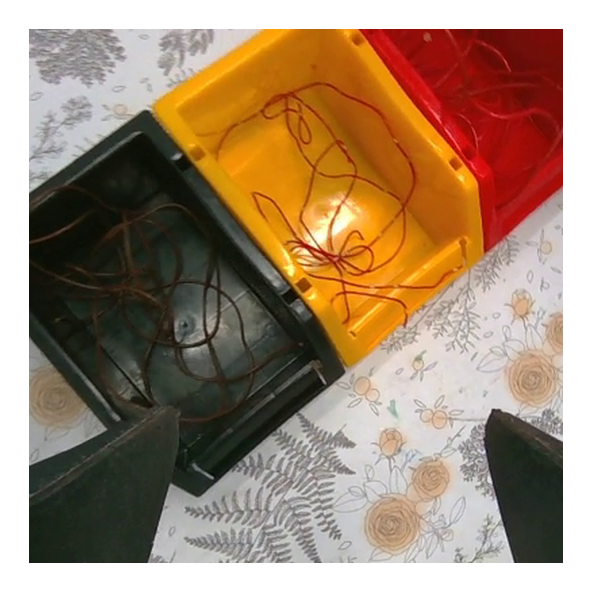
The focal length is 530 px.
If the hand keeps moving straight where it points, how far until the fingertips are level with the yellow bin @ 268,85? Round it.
10in.
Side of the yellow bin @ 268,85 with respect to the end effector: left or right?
Left.
